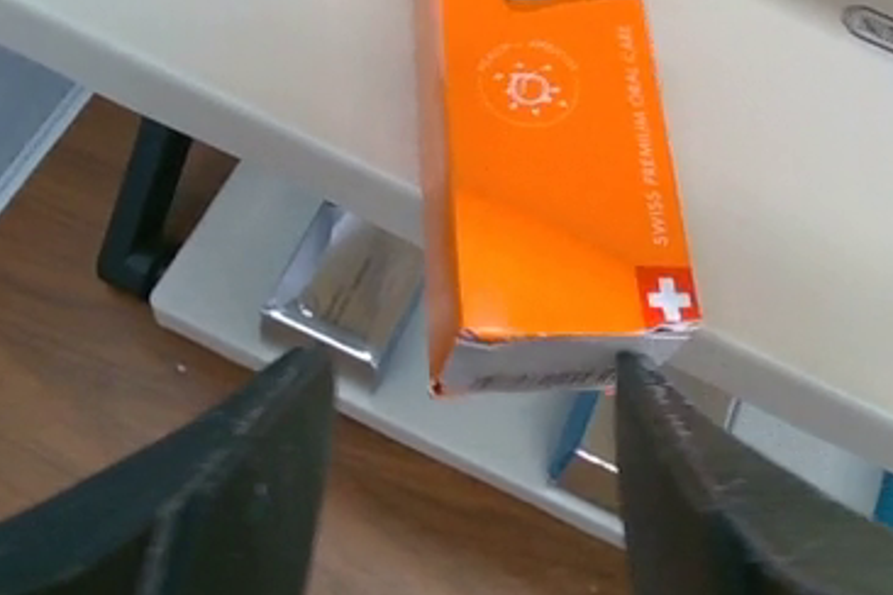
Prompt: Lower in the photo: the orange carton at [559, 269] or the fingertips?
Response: The fingertips.

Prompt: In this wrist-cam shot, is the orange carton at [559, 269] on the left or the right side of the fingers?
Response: Right.

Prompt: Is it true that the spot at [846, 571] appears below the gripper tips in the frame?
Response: Yes.

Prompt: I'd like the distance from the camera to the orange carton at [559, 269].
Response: 146 millimeters.

